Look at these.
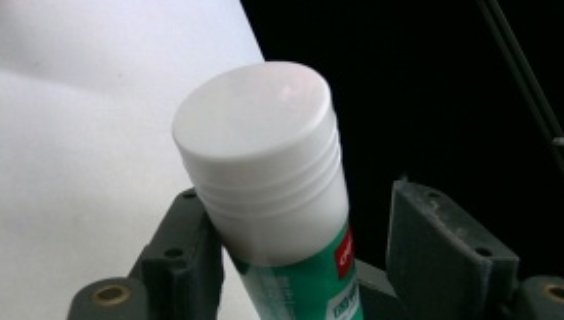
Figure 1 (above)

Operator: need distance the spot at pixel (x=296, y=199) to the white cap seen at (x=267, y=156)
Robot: The distance is about 1.0 cm.
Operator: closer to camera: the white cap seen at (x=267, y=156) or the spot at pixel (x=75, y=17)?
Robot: The white cap seen at (x=267, y=156) is nearer.
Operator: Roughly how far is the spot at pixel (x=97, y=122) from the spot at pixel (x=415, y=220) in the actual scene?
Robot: approx 18.7 cm
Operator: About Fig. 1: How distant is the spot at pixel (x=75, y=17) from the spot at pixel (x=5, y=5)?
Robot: Approximately 4.6 cm.
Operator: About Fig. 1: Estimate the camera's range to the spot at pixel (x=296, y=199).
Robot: About 7.2 cm.
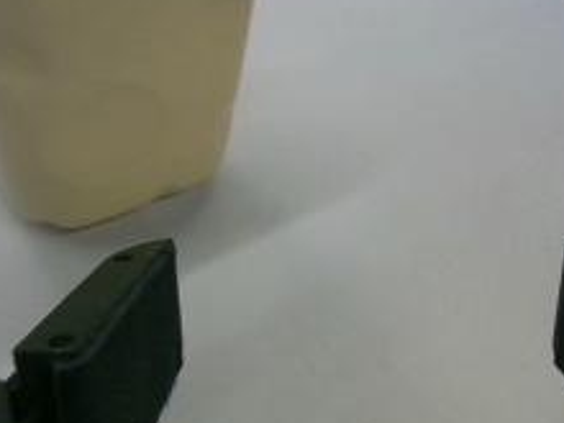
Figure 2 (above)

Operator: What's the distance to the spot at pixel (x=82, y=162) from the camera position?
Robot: 17.7 cm.
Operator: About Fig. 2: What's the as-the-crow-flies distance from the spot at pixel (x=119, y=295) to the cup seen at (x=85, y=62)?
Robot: Straight line: 9.0 cm.
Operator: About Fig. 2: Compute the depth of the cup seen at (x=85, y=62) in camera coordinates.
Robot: I'd say 15.0 cm.
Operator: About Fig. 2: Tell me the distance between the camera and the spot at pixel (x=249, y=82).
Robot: Estimated at 28.7 cm.
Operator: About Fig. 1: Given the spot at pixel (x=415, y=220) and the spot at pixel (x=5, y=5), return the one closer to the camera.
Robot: It's the spot at pixel (x=415, y=220).
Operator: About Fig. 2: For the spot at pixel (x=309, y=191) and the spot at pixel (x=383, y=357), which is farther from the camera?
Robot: The spot at pixel (x=309, y=191).
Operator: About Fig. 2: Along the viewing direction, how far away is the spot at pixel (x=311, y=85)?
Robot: Maybe 29.5 cm.
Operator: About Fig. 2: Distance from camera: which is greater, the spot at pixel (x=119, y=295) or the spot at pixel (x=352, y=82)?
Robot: The spot at pixel (x=352, y=82) sits farther back.
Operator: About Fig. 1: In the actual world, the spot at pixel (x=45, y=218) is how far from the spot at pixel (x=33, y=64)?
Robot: They're about 7.8 cm apart.
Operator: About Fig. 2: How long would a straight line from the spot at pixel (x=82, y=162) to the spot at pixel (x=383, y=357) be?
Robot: The distance is about 12.3 cm.
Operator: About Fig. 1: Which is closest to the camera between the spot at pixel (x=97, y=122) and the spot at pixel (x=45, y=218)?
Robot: Looks like the spot at pixel (x=45, y=218).
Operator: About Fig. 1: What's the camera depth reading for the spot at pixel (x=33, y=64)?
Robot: Estimated at 20.5 cm.
